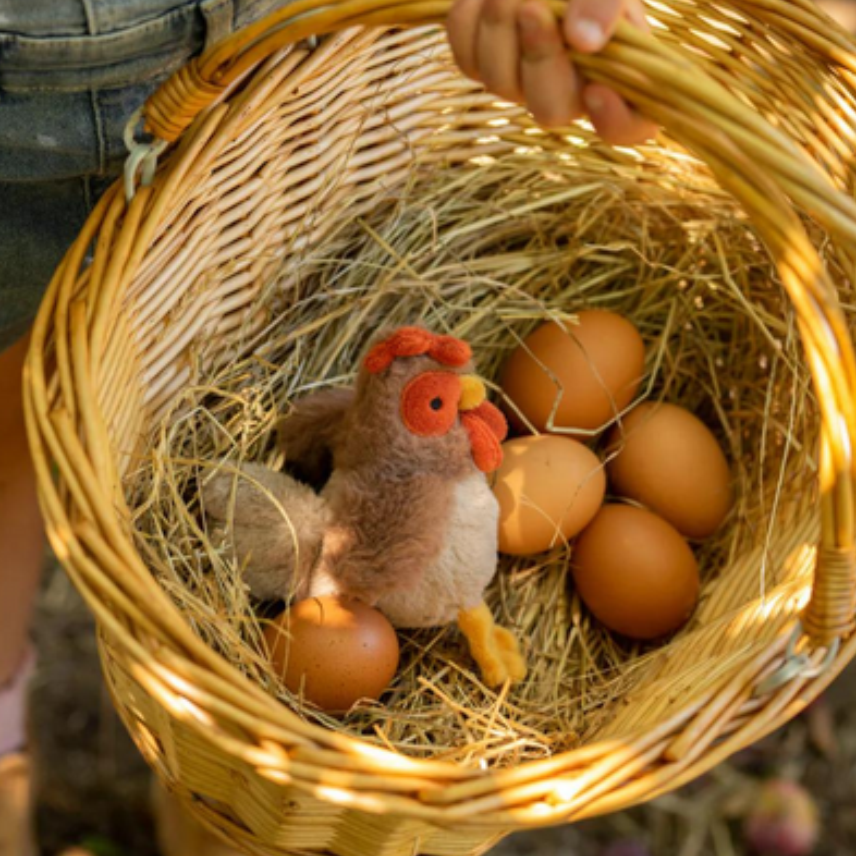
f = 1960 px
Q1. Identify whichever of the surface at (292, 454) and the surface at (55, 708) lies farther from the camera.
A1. The surface at (55, 708) lies farther out.

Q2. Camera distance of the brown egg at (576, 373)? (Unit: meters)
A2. The brown egg at (576, 373) sits about 0.762 meters away.

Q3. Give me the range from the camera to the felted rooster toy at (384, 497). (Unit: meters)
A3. Somewhere near 0.696 meters.

